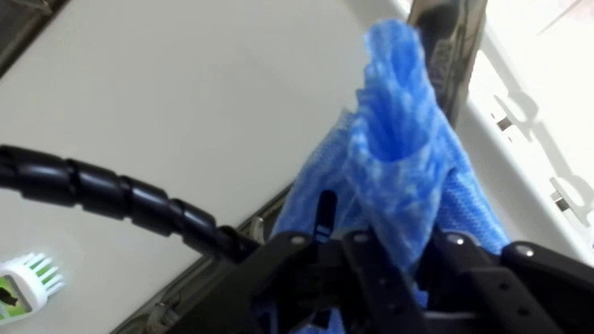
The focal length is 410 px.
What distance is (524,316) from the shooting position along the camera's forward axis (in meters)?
0.083

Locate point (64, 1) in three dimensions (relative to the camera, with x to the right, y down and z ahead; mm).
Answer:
(-135, -96, 253)

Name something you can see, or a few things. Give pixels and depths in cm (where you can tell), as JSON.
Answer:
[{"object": "pan handle", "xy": [459, 18]}, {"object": "scrub brush", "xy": [12, 292], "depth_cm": 28.0}, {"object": "white worktop", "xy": [181, 87], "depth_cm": 26.3}]

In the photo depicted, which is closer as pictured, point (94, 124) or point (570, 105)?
point (94, 124)

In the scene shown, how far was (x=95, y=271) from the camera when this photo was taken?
1.001 ft

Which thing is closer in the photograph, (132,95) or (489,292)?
(489,292)

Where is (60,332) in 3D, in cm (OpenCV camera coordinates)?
(-17.9, 12.6, 32.3)

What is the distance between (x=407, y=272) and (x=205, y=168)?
0.640 ft

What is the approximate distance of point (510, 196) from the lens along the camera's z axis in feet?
0.895

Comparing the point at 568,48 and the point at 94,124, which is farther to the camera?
the point at 568,48

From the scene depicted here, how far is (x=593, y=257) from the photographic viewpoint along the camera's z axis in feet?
0.937

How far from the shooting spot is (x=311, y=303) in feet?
0.364

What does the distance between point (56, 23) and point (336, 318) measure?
0.796ft

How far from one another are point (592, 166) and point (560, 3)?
484 mm

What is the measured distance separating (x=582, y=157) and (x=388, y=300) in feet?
4.494

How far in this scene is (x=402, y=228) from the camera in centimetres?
11.8

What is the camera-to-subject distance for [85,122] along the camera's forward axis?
10.75 inches

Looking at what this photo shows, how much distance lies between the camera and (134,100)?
0.267 metres
